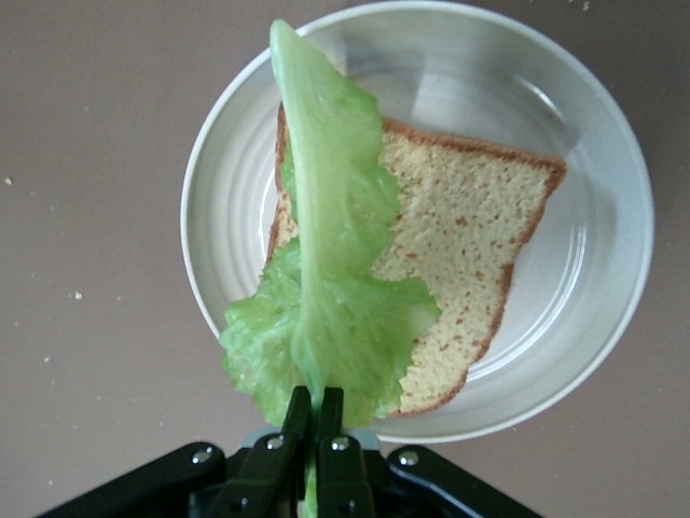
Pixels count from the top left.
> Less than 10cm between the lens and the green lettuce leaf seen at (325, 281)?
No
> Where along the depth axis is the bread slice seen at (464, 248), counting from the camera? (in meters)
~0.179m
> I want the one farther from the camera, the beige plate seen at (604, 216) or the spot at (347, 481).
The beige plate seen at (604, 216)
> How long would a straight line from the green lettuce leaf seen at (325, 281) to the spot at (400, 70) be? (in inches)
~3.7in
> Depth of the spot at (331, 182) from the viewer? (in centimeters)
~12.9cm
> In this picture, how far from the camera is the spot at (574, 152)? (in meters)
~0.163m
